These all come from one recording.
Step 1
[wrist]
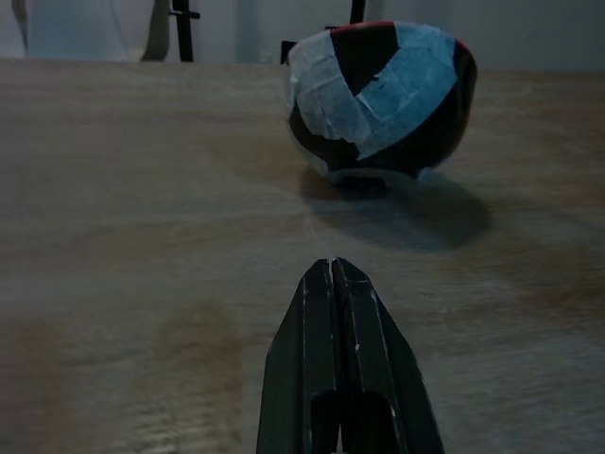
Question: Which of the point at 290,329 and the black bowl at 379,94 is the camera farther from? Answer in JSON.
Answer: {"result": "black bowl at 379,94"}

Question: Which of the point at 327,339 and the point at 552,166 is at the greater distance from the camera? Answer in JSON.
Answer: {"result": "point at 552,166"}

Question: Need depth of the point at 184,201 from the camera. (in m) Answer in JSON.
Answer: {"result_m": 0.197}

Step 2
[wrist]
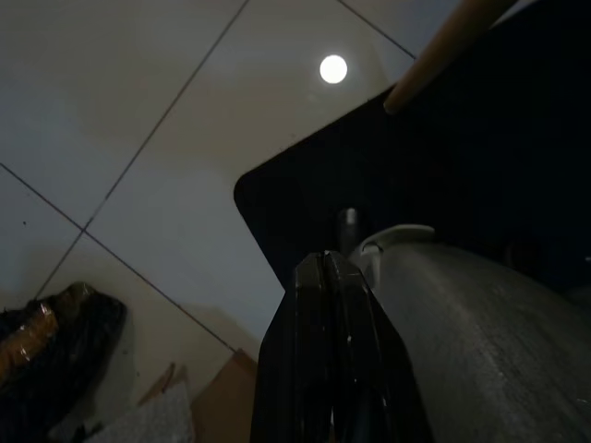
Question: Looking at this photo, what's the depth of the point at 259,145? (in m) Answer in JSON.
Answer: {"result_m": 0.615}

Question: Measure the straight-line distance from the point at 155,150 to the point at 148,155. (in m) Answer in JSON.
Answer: {"result_m": 0.015}

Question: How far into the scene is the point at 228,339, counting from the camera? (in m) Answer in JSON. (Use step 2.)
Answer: {"result_m": 0.643}

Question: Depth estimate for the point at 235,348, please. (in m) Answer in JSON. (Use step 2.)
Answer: {"result_m": 0.643}

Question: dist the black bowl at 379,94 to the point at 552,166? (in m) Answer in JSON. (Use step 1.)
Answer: {"result_m": 0.176}

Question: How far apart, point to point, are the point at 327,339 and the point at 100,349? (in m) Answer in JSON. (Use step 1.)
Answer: {"result_m": 0.088}

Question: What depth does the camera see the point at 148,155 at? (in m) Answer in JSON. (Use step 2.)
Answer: {"result_m": 0.631}

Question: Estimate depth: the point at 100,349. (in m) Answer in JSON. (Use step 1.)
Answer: {"result_m": 0.121}

